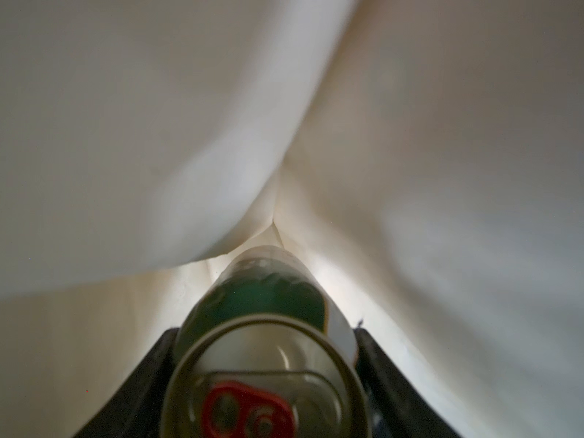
Q: Please tell me the depth of point [183, 345] as seen from the camera.
A: about 0.071 m
Q: which one is more distant point [394, 383] or point [409, 353]
A: point [409, 353]
Q: What distance is point [275, 424] from the camera at?
A: about 0.068 m
Q: Compute the depth of point [261, 402] in camera coordinates.
A: about 0.067 m
Q: What depth does the camera see point [214, 381] at?
A: about 0.066 m
Q: Give me the depth of point [198, 364].
A: about 0.066 m
Q: Measure how far point [214, 381] and point [183, 345] are from each other.
A: about 0.014 m
